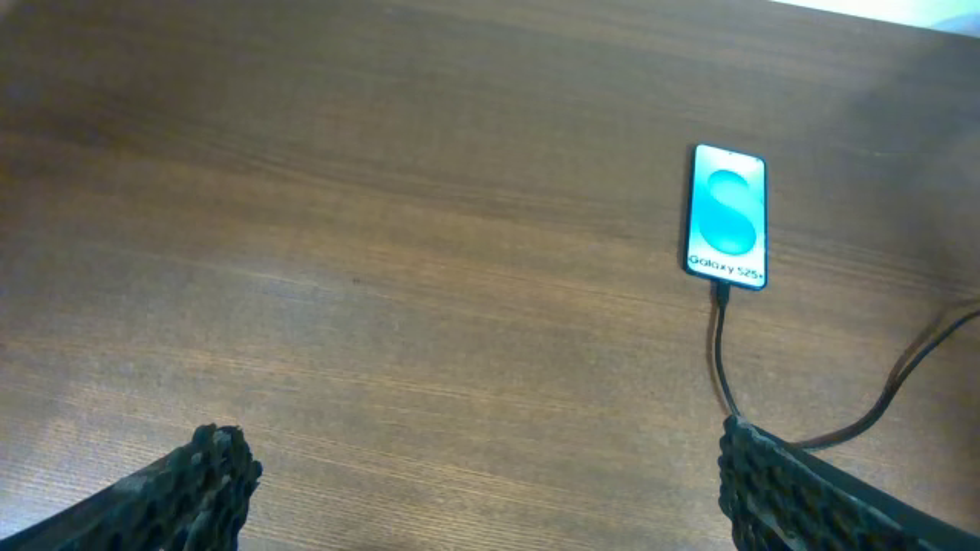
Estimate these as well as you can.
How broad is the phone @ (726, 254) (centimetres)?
7.7 centimetres
